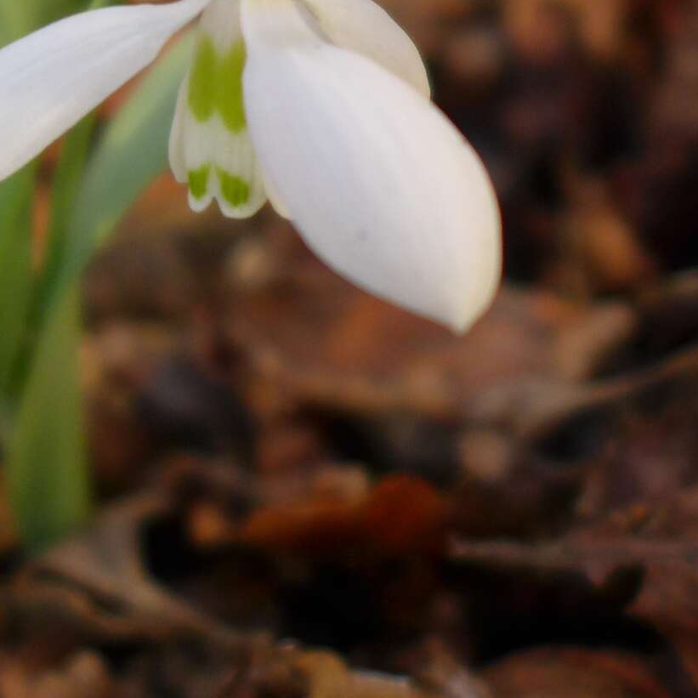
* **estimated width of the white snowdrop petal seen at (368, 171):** 1.0 centimeters
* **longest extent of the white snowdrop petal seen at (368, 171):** 2.0 centimeters
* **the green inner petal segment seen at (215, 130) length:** 1.1 centimeters
